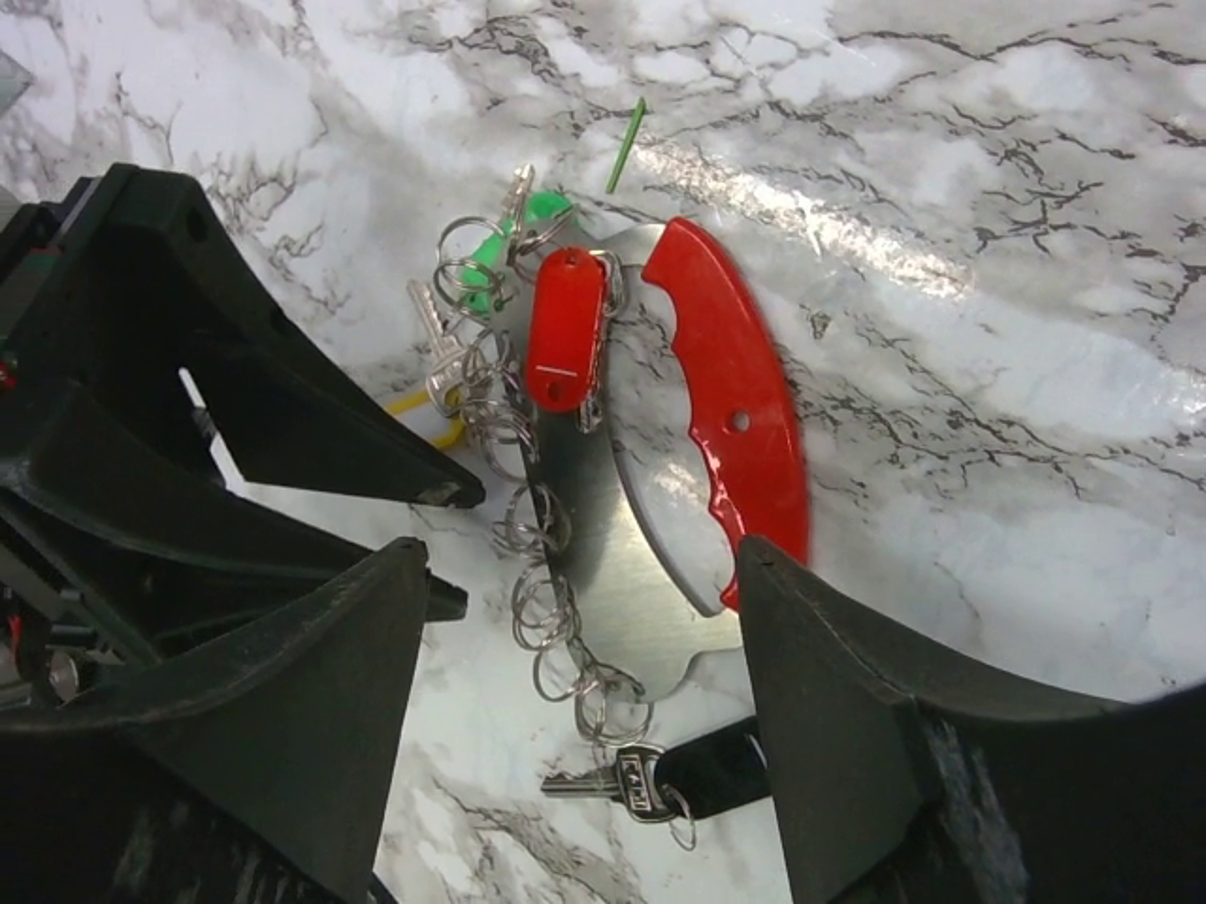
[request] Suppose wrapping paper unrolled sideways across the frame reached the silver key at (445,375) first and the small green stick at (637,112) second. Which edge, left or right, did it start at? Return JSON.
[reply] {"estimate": "left"}
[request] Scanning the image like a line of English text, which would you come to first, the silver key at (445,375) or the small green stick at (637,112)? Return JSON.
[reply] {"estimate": "the silver key"}
